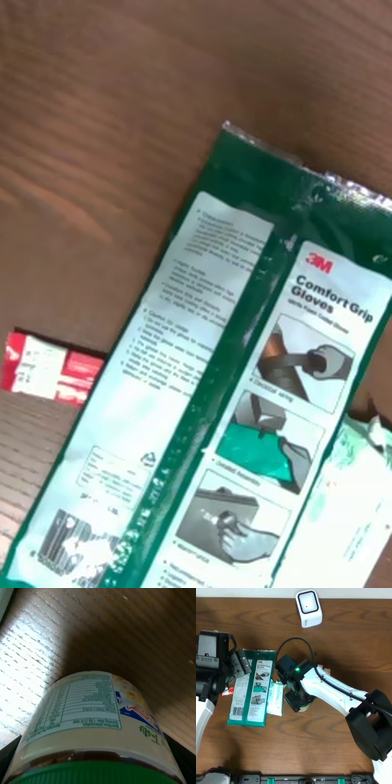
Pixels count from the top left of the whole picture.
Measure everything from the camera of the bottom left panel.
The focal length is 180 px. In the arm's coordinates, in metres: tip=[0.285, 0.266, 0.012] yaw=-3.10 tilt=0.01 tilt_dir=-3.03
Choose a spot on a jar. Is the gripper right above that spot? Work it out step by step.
Jar: pixel (90, 724)
Spot straight below the gripper: (88, 722)
Error right in the image ≈ 0.000 m
Error up in the image ≈ 0.033 m
Image right, in the arm's axes = (cos(yaw), sin(yaw)) = (cos(-3.10), sin(-3.10)) = (-0.999, -0.042)
Image up, in the arm's axes = (-sin(yaw), cos(yaw)) = (0.042, -0.999)
Move = error right × image right + error up × image up = 0.000 × (-0.999, -0.042) + 0.033 × (0.042, -0.999) = (0.001, -0.033) m
New position = tip + move = (0.285, 0.266) + (0.001, -0.033) = (0.286, 0.233) m
Length of the move = √(0.001² + (-0.033)²) = 0.033 m
Lined up (within 0.02 m)? 0.033 ≥ 0.02, so no
